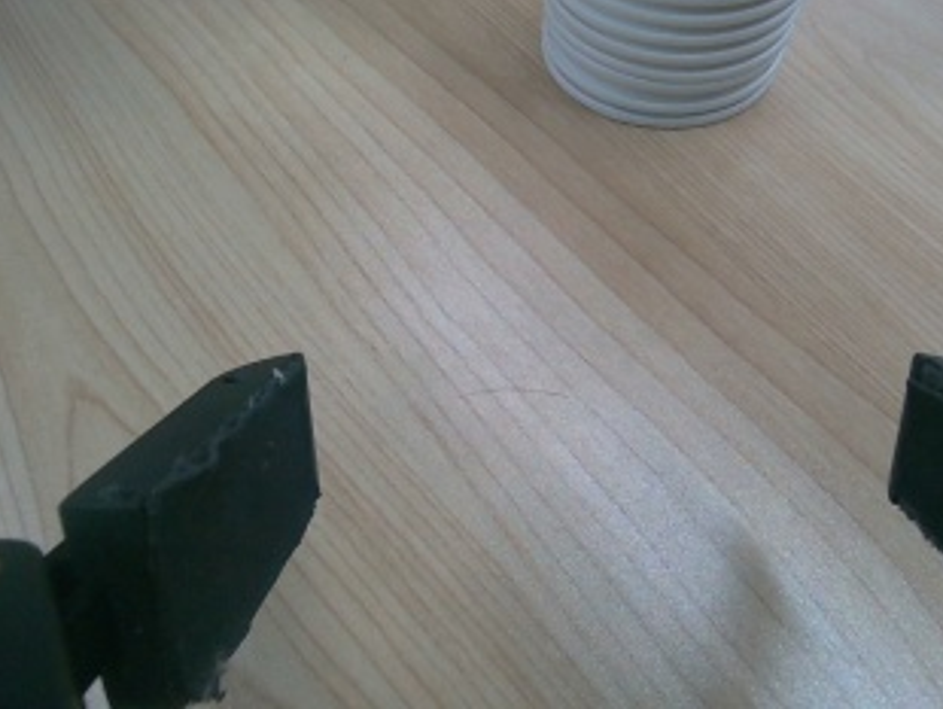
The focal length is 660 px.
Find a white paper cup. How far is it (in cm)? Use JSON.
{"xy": [664, 47], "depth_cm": 16.6}
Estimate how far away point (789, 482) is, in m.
0.136
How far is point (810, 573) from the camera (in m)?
0.127
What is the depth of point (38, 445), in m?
0.139
